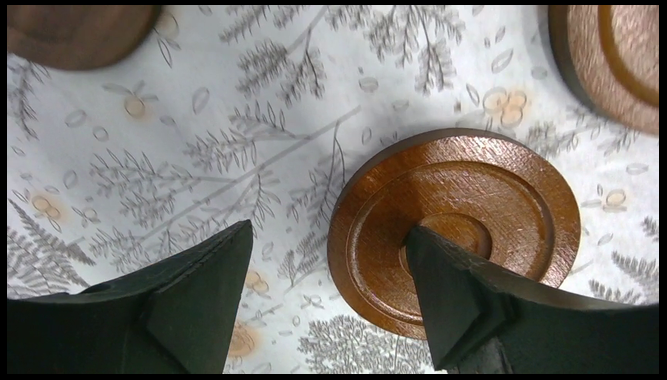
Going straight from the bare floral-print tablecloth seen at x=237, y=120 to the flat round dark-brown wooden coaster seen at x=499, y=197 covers 4.4 inches.
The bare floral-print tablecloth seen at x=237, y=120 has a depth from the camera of 5.4 inches.
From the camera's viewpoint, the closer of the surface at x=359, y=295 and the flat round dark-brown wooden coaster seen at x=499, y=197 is the flat round dark-brown wooden coaster seen at x=499, y=197.
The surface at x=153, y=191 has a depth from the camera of 6.1 inches.
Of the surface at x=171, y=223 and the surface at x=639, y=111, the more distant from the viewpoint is the surface at x=171, y=223.
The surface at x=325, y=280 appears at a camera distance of 6.8 inches.
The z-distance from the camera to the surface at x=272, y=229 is 6.3 inches.
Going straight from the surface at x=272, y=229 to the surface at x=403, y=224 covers 2.5 inches.
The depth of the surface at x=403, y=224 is 5.7 inches.
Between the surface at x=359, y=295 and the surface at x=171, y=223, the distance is 3.9 inches.
